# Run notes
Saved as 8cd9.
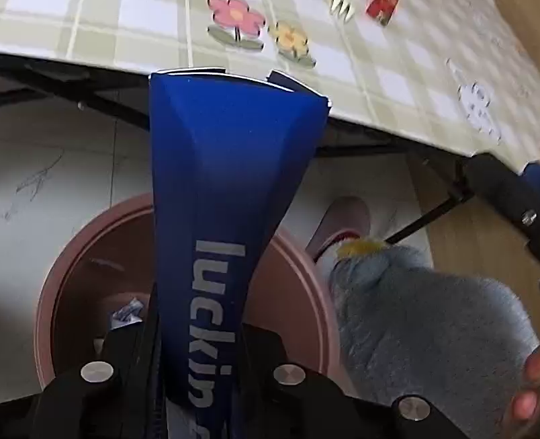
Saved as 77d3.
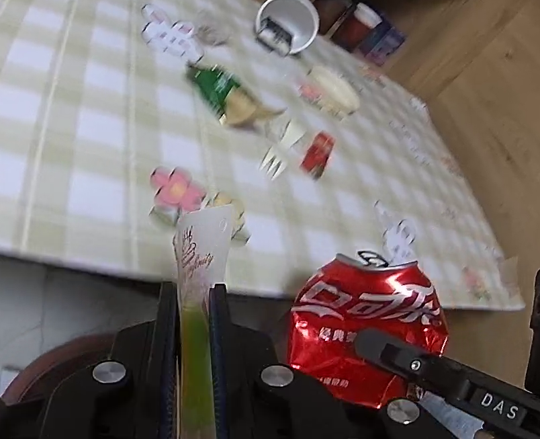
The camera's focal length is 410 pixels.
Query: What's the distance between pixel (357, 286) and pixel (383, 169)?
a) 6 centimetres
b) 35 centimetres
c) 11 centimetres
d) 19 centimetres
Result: b
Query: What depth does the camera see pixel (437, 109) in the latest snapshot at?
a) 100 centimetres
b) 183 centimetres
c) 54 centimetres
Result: a
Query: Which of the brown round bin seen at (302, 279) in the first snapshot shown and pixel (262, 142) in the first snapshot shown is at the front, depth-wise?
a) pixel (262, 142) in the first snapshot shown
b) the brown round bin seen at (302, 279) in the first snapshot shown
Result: a
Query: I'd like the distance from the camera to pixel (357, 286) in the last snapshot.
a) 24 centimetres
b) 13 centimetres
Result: a
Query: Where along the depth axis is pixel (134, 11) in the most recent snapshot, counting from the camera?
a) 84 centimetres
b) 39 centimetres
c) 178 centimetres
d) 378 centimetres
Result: b
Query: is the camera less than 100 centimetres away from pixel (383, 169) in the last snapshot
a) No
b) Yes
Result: b
